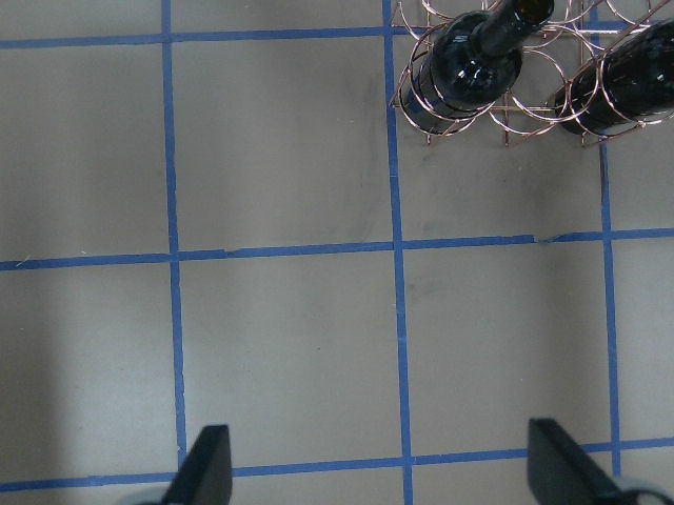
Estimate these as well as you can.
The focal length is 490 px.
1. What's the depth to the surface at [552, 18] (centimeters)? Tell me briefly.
In this image, the depth of the surface at [552, 18] is roughly 54.5 cm.
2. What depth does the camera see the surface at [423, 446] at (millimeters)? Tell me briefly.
Along the camera's viewing axis, the surface at [423, 446] is 537 mm out.
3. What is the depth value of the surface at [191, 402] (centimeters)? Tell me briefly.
Along the camera's viewing axis, the surface at [191, 402] is 52.7 cm out.
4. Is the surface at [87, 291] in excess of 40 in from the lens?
No.
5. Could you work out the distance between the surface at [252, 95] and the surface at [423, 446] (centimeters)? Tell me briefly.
The surface at [423, 446] lies at a distance from the surface at [252, 95] of about 43.0 cm.
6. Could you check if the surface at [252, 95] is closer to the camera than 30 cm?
No.
